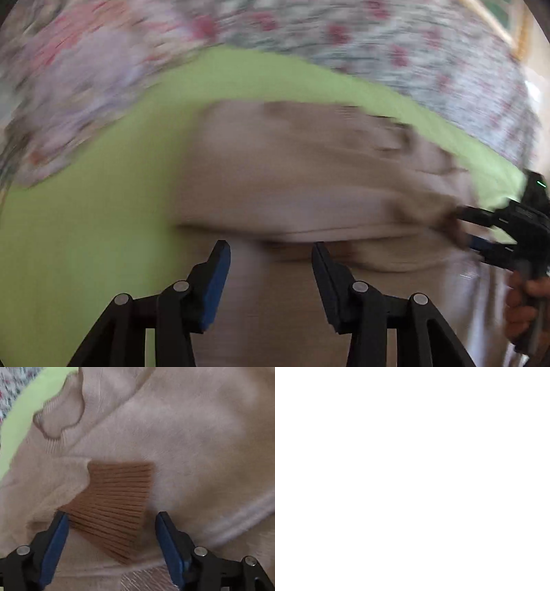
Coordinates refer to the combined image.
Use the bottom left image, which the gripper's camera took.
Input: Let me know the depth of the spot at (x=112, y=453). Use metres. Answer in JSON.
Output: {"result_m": 0.17}
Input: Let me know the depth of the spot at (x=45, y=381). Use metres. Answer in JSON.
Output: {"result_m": 0.29}
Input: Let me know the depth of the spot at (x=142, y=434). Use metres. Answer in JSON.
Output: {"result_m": 0.16}
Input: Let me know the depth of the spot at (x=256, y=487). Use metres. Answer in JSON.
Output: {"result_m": 0.09}
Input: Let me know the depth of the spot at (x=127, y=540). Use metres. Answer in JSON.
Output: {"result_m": 0.13}
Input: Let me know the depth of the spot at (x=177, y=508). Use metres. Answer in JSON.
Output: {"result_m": 0.12}
